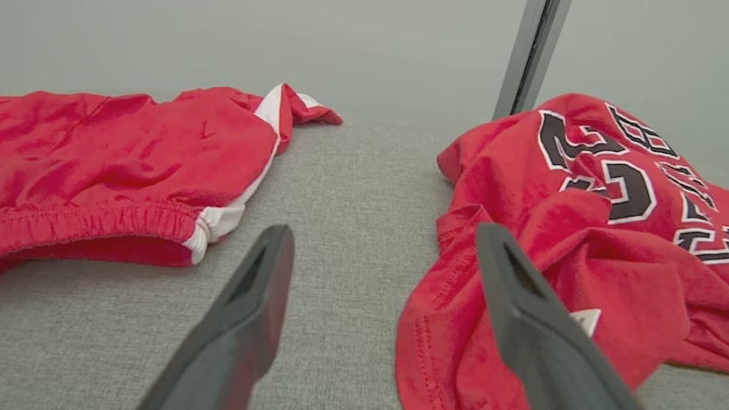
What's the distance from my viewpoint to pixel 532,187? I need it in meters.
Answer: roughly 0.274 m
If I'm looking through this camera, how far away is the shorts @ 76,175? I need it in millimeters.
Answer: roughly 237 mm
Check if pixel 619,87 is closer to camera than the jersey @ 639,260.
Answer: no
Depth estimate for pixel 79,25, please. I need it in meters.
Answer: roughly 0.768 m
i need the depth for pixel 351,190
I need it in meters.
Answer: roughly 0.320 m
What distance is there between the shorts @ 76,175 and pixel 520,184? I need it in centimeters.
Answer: roughly 23.9 cm
